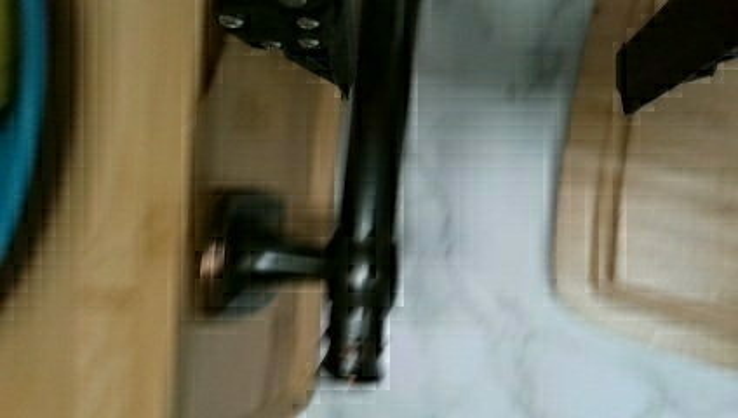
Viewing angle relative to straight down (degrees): 17
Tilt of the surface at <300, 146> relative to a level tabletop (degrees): 89
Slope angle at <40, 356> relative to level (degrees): 4
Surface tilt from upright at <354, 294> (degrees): 80
